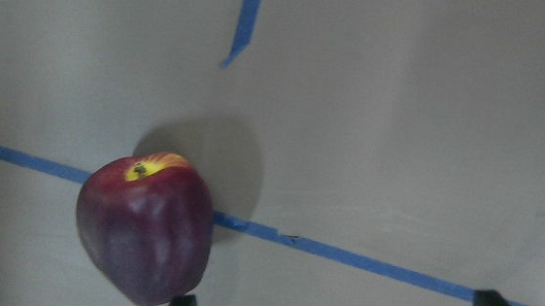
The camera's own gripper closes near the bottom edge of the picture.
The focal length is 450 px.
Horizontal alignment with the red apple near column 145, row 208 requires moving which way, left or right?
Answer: Left.
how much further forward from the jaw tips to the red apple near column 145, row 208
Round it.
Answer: 8cm.
